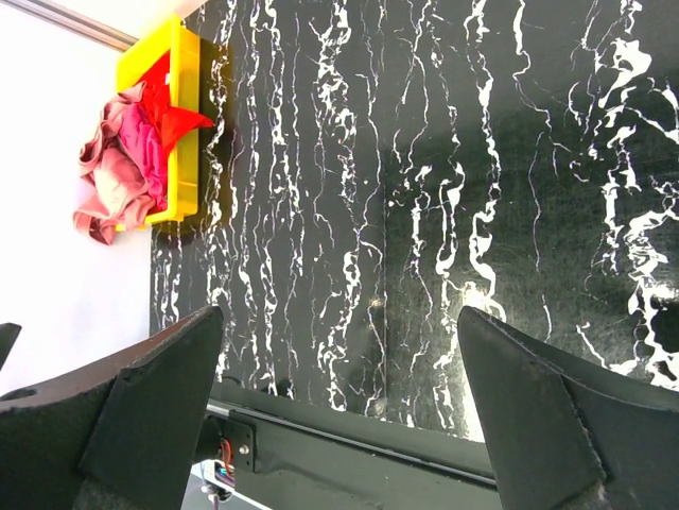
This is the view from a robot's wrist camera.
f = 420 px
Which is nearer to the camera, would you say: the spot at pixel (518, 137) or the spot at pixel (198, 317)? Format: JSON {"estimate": "spot at pixel (198, 317)"}
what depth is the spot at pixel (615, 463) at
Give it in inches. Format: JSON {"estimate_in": 2.5}
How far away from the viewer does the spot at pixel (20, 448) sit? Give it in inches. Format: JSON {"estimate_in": 2.2}
